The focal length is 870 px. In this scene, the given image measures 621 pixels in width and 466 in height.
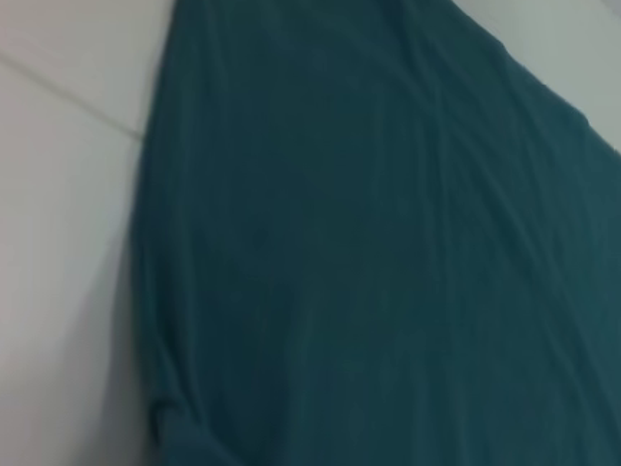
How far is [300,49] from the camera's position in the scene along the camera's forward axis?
1.450 ft

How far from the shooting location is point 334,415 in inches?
12.70

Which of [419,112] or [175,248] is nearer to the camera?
[175,248]

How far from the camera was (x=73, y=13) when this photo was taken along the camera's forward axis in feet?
1.13

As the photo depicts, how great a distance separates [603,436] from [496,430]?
97 millimetres

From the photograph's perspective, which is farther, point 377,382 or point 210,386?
point 377,382

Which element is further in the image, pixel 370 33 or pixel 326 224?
pixel 370 33

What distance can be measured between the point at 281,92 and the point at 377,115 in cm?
7.4

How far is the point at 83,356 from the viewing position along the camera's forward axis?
0.27 m

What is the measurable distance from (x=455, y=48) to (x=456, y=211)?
0.15 m

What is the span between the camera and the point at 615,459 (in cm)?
45.7

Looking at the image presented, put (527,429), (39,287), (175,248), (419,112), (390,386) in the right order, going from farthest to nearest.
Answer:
(419,112) → (527,429) → (390,386) → (175,248) → (39,287)

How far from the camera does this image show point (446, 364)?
0.39 metres

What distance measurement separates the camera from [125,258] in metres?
0.30

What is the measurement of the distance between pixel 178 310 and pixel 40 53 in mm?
107

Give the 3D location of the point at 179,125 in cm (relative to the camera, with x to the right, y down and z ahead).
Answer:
(-5.1, -4.2, 34.8)

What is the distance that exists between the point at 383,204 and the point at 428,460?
0.13 m

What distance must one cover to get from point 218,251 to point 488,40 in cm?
36.9

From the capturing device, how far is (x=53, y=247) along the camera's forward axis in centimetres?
28.0

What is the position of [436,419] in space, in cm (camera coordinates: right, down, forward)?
(5.3, 7.9, 36.6)

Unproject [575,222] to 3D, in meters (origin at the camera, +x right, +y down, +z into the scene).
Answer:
(0.177, -0.007, 0.582)

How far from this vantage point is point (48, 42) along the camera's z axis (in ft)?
1.07

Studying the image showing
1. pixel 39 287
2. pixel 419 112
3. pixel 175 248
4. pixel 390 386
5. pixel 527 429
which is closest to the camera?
pixel 39 287
